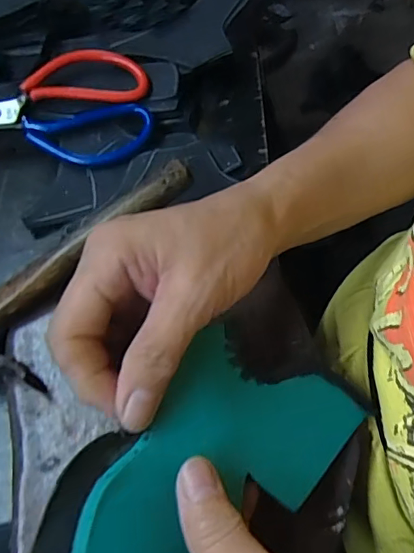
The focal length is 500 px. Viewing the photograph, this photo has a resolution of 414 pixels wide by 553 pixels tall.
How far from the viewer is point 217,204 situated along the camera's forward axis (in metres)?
0.238

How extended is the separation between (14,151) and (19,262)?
0.333ft

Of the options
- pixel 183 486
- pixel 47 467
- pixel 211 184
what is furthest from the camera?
pixel 211 184

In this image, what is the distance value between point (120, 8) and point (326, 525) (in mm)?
464

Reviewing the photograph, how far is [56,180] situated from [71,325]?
8.92 inches

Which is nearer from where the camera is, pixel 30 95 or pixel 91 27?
pixel 30 95

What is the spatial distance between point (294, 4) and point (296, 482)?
1.737 metres

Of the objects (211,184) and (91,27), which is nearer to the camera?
(211,184)

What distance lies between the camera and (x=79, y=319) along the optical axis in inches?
8.59

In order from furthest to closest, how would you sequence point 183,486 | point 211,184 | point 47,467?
1. point 211,184
2. point 47,467
3. point 183,486

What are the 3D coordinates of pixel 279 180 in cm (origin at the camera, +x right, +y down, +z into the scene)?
(3.9, -5.2, 25.2)

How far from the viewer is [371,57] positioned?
4.975 feet

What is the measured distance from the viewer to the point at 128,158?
0.405 meters

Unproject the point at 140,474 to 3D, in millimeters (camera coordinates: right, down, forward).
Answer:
(-23, 75, 214)

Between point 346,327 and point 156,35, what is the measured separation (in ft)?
1.024

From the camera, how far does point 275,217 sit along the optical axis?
0.801ft

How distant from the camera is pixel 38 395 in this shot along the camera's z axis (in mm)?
315

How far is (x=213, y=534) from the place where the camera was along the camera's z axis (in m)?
0.199

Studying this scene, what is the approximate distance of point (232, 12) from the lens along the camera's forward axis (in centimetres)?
43.8

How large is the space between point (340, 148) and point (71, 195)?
220mm

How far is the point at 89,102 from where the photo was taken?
1.371 feet

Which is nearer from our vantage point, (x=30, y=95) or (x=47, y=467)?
(x=47, y=467)

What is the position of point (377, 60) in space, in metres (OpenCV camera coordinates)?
(0.567, -0.724, 1.509)
